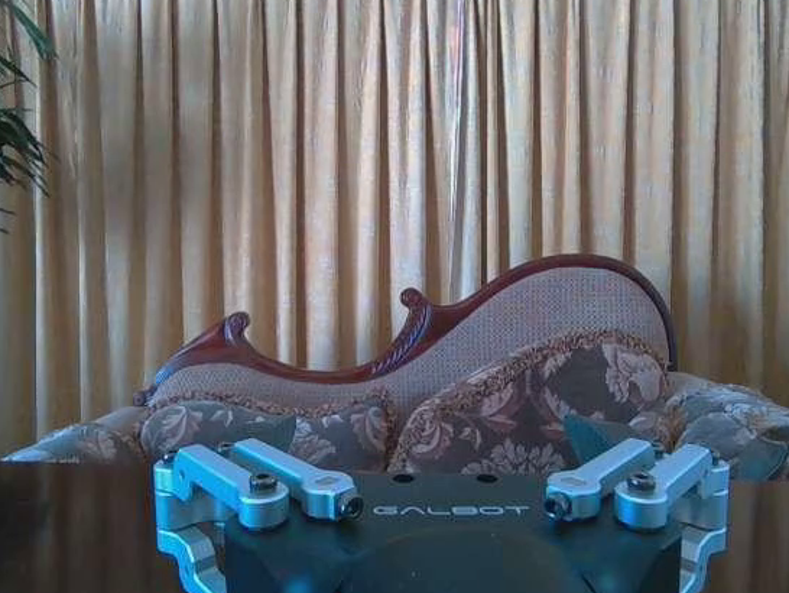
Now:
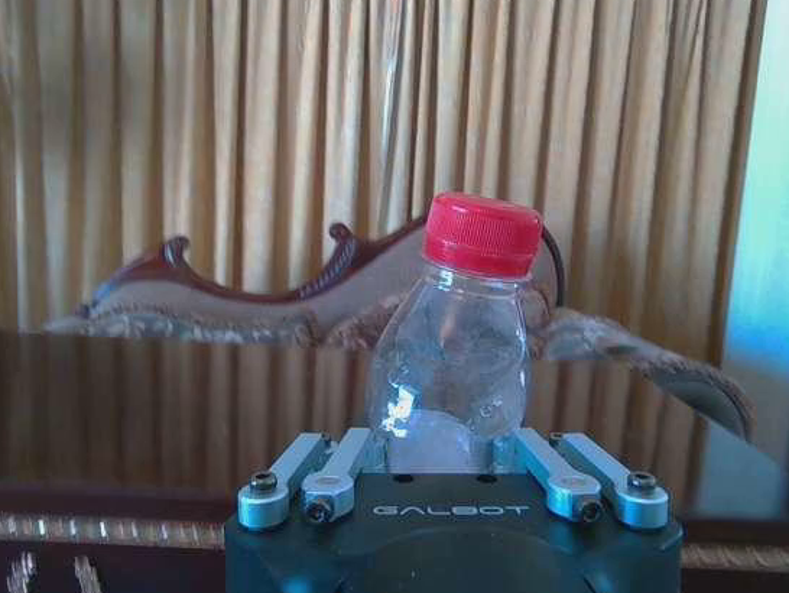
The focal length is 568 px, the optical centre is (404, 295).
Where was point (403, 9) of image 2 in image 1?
[465, 58]
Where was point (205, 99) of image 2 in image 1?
[264, 167]
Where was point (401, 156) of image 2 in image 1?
[471, 212]
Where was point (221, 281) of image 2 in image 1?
[285, 359]
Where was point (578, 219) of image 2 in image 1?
[676, 266]
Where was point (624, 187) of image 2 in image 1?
[726, 227]
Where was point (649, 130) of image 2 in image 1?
[749, 162]
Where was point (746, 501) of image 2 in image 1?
out of view
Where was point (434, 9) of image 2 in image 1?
[497, 55]
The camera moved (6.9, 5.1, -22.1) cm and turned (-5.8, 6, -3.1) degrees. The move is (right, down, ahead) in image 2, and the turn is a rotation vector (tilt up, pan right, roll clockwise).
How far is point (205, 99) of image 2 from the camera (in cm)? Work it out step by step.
In image 1: (264, 167)
Lens distortion: small
With the camera's turn undone = (264, 167) rotated by (5.8, -6, 3.1) degrees = (203, 90)
Shift in y = 90 - 99 = -9 px, too small to triangulate
Depth ≈ 243.5 cm
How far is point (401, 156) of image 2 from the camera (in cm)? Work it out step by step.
In image 1: (471, 212)
Lens distortion: small
With the camera's turn undone = (471, 212) rotated by (5.8, -6, 3.1) degrees = (418, 155)
Shift in x = 418 - 401 = 17 px
Pixels from centre = 418 - 404 = 14 px
Depth = (focal length · move right - pixels from centre · move ahead) / shift = (568 · 6.9 - 14 · (-22.1)) / 17 = (3919.2 - (-309.4)) / 17 = 4228.6 / 17 = 248.7 cm
